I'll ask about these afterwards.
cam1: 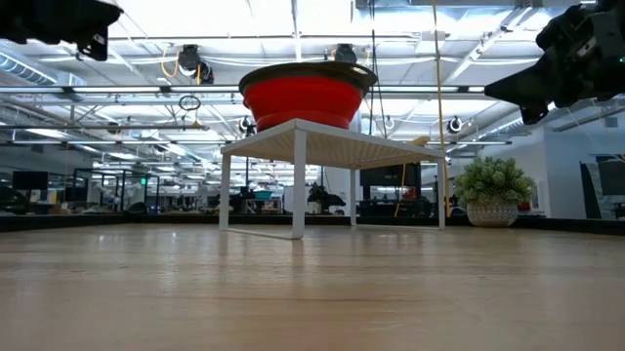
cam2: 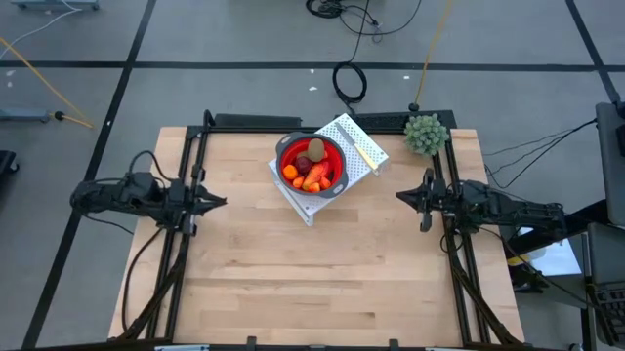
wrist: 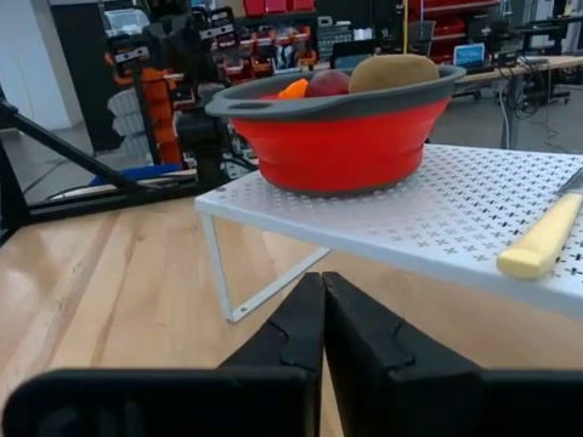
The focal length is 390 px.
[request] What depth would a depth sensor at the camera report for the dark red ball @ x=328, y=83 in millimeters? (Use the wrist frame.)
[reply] 337 mm
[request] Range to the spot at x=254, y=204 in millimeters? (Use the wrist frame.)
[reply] 314 mm
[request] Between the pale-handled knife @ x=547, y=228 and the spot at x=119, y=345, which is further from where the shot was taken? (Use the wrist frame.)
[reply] the spot at x=119, y=345
